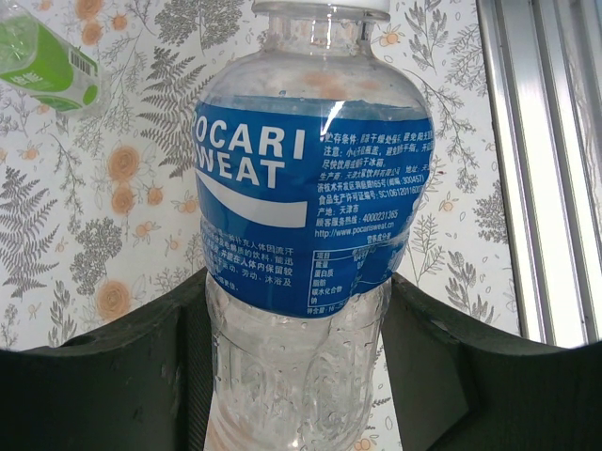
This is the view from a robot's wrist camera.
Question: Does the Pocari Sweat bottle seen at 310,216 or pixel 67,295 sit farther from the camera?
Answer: Pixel 67,295.

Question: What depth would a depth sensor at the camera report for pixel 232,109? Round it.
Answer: 8cm.

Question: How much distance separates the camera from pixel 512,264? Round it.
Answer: 30cm.

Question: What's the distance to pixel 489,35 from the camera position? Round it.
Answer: 33cm.

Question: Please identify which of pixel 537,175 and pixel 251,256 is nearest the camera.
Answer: Pixel 251,256.

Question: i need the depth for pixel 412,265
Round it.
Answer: 32cm.

